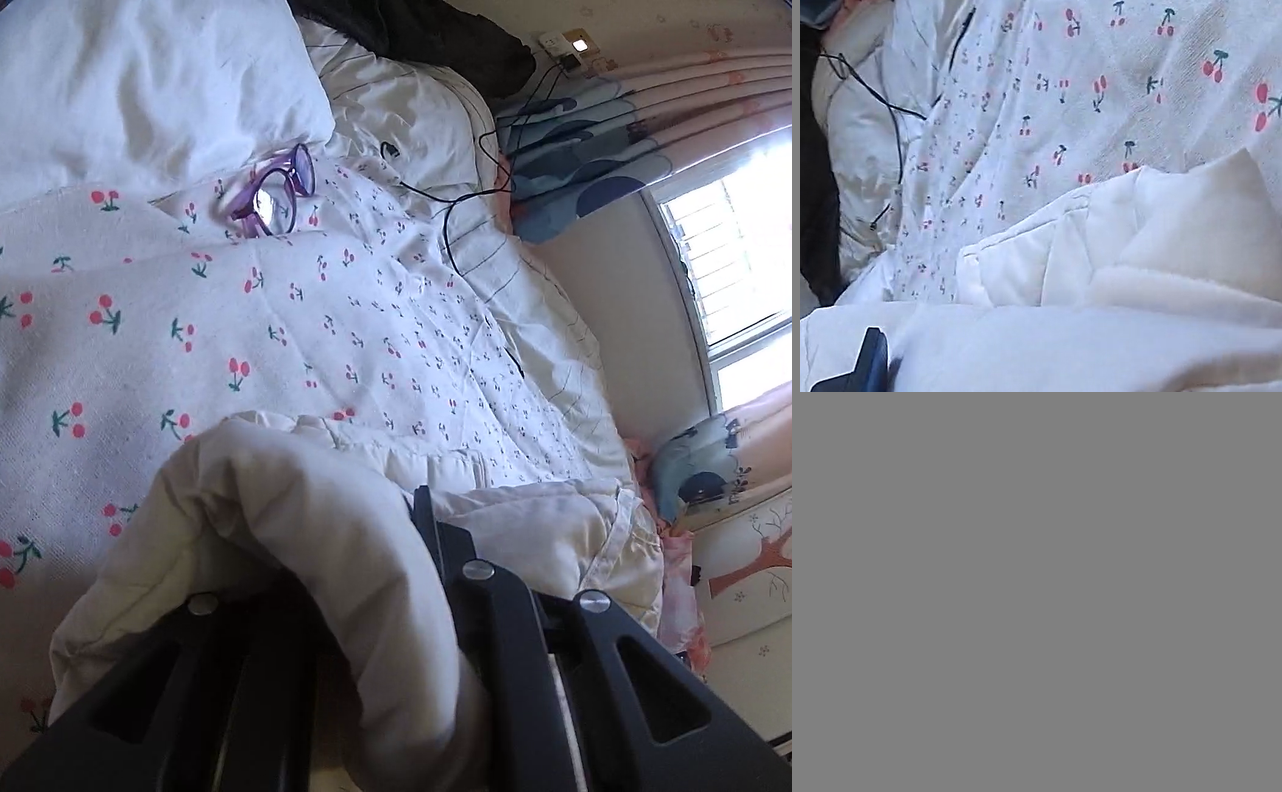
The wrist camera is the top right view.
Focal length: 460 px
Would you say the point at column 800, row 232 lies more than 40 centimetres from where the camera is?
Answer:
yep
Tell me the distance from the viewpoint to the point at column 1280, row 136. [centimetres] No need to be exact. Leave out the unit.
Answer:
11
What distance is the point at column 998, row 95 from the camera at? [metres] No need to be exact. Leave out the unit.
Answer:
0.36
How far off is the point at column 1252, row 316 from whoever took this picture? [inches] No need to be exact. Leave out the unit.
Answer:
3
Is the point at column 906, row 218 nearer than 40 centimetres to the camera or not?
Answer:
nope
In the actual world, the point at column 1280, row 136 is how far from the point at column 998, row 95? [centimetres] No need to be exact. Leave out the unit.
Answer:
28
